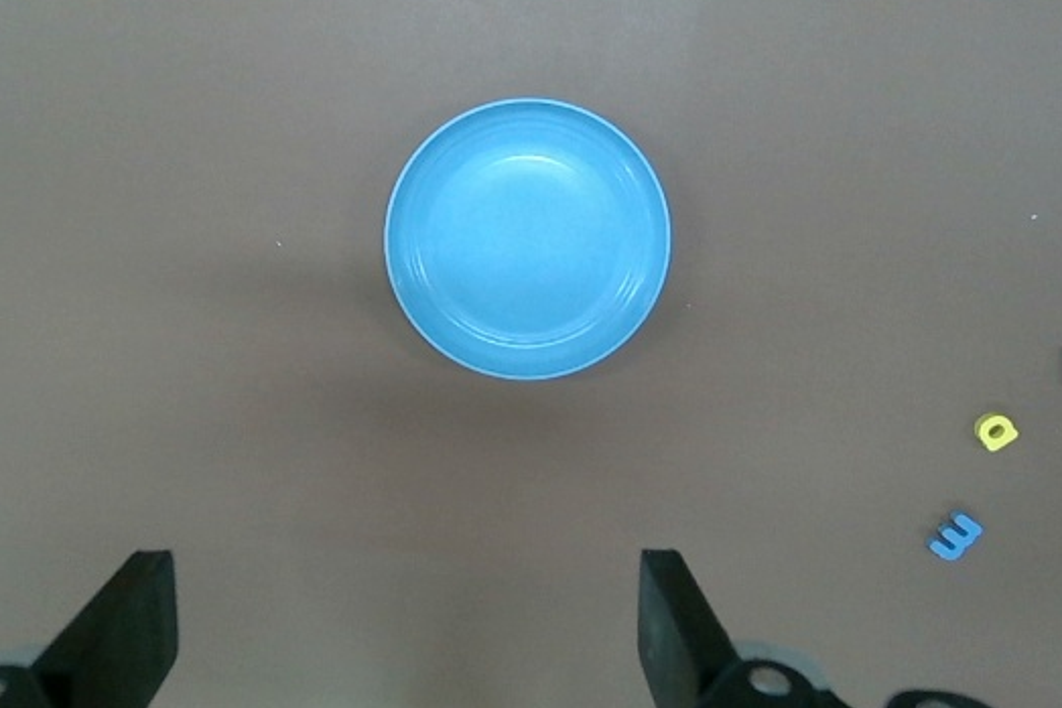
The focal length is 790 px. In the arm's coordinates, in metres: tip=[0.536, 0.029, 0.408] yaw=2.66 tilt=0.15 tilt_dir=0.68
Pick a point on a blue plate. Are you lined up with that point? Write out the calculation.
Blue plate: at (528, 236)
Where the gripper would land: (477, 230)
Offset right in the image: about 0.036 m
Offset up in the image: about -0.005 m
Image right, in the arm's axes = (cos(yaw), sin(yaw)) = (cos(2.66), sin(2.66)) = (-0.886, 0.463)
Image up, in the arm's axes = (-sin(yaw), cos(yaw)) = (-0.463, -0.886)
Move = offset right * image right + offset up * image up = 0.036 * (-0.886, 0.463) + (-0.005) * (-0.463, -0.886) = (-0.030, 0.021) m
New position = tip + move = (0.536, 0.029) + (-0.030, 0.021) = (0.506, 0.050) m
Length of the move = sqrt((-0.030)^2 + 0.021^2) = 0.037 m
Lined up (within 0.02 m)? 0.037 >= 0.02, so no
